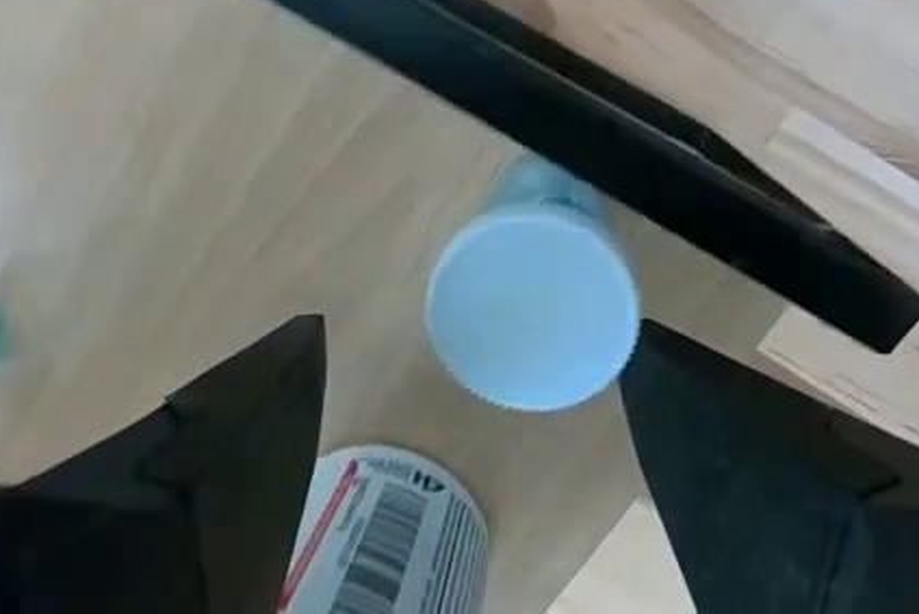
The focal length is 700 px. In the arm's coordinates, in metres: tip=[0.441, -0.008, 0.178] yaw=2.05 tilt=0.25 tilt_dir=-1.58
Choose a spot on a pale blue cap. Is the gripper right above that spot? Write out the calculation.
Pale blue cap: pixel (532, 307)
Spot straight below the gripper: (552, 173)
Offset right in the picture ≈ 0.007 m (measured in the arm's xy plane; from this camera angle, the point appears left of the landing spot)
Offset up in the picture ≈ 0.014 m (measured in the arm's xy plane; from this camera angle, the point appears below the landing spot)
Picture right, in the arm's axes = (cos(yaw), sin(yaw)) = (cos(2.05), sin(2.05)) = (-0.461, 0.887)
Picture up, in the arm's axes = (-sin(yaw), cos(yaw)) = (-0.887, -0.461)
Move = offset right × picture right + offset up × picture up = 0.007 × (-0.461, 0.887) + 0.014 × (-0.887, -0.461) = (-0.016, 0.000) m
New position = tip + move = (0.441, -0.008) + (-0.016, 0.000) = (0.425, -0.008) m
Length of the move = √((-0.016)² + 0.000²) = 0.016 m
Lined up (within 0.02 m)? 0.016 < 0.02, so yes
